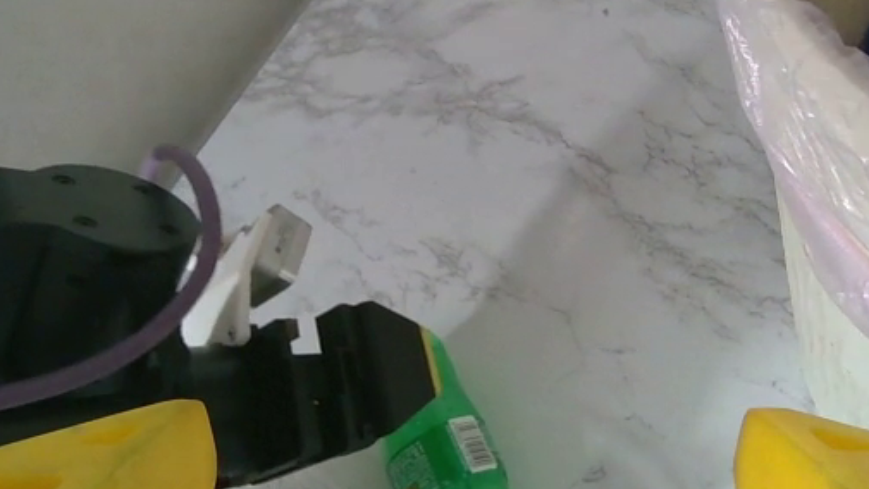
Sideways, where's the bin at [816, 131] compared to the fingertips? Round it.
I'd say 6 cm right.

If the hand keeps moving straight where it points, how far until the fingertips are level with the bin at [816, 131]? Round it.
4 cm in the pointing direction.

